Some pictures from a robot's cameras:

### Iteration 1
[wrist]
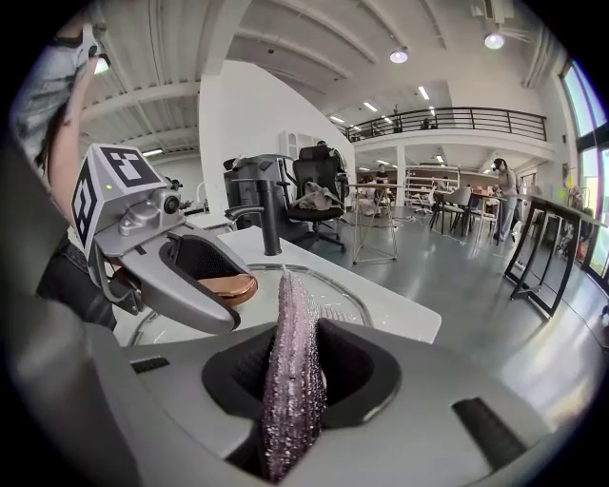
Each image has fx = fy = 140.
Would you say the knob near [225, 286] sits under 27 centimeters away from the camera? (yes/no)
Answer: yes
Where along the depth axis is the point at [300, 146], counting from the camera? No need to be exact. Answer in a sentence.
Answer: It's about 264 centimeters away.
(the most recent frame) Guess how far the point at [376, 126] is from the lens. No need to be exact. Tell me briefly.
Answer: Somewhere near 428 centimeters.
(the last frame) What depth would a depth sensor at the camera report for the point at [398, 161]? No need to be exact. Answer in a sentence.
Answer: I'd say 412 centimeters.

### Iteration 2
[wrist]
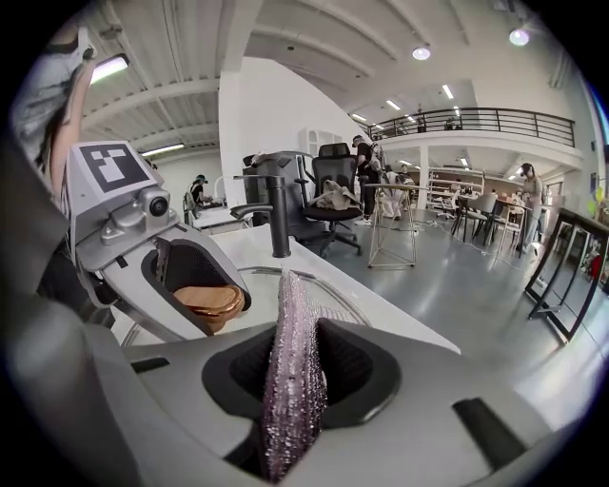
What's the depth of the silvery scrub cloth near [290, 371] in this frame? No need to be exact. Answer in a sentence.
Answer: It's 6 centimeters away.
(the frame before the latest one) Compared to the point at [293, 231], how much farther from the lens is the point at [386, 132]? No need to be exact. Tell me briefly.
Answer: 253 centimeters.
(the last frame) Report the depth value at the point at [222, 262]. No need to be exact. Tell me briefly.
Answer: Estimated at 13 centimeters.
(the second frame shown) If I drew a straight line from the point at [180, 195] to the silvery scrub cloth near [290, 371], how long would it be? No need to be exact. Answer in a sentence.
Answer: I'd say 455 centimeters.
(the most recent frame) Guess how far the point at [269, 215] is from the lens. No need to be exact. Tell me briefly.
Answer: 30 centimeters, roughly.
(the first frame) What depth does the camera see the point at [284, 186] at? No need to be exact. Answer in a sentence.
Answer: The point at [284, 186] sits about 142 centimeters away.
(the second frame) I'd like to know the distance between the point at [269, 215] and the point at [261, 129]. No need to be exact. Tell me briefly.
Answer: Around 271 centimeters.
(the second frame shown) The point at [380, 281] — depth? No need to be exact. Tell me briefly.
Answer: Roughly 97 centimeters from the viewpoint.
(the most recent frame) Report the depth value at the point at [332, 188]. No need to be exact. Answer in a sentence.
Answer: I'd say 140 centimeters.
